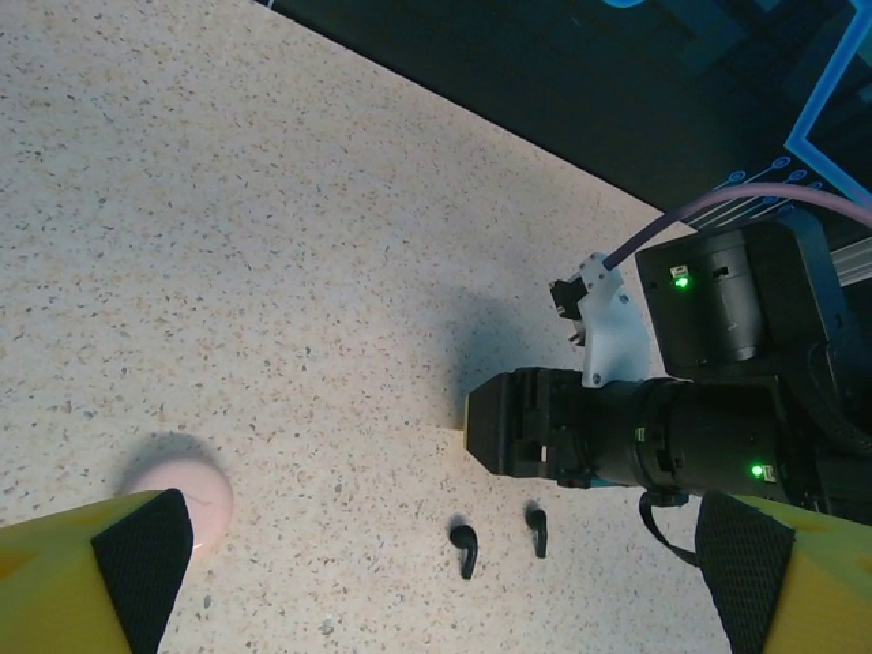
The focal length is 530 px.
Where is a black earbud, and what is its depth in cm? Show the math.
Pixel: (465, 538)
Opposite edges: (459, 524), (473, 570)
Size in pixels = √((473 - 459)² + (570 - 524)²) = 48 px
Real size ≈ 2.9 cm
Distance = focal length × real size / size in pixels = 530 × 2.9 / 48 = 32.0 cm
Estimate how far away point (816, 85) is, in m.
0.481
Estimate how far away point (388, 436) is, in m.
0.336
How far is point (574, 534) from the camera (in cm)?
39.4
